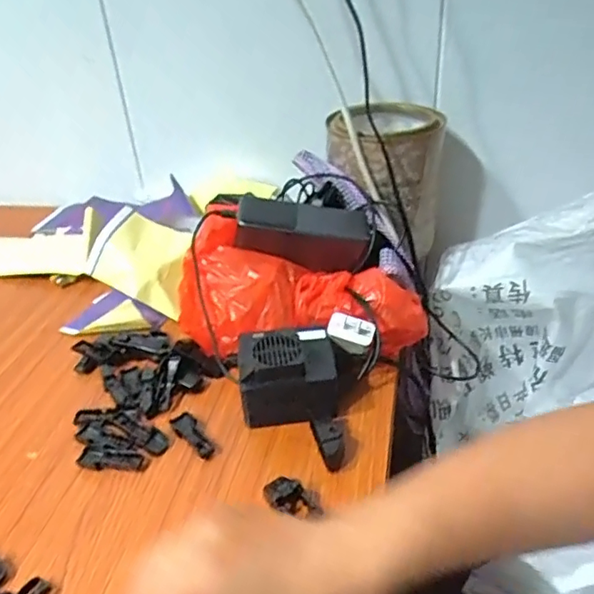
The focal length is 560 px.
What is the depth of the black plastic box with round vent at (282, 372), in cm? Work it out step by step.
Endpoints: (238, 379), (338, 379)
Physical size ≈ 8.2 cm
Size in the image = 338 − 238 = 100 px
Distance = focal length × physical size / size in the image = 560 × 8.2 / 100 = 45.9 cm
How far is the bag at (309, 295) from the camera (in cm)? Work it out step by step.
Endpoints: (185, 254), (426, 336)
Physical size ≈ 23.0 cm
Size in the image = √((426 − 185)² + (336 − 254)²) = 255 px
Distance = focal length × physical size / size in the image = 560 × 23.0 / 255 = 50.5 cm
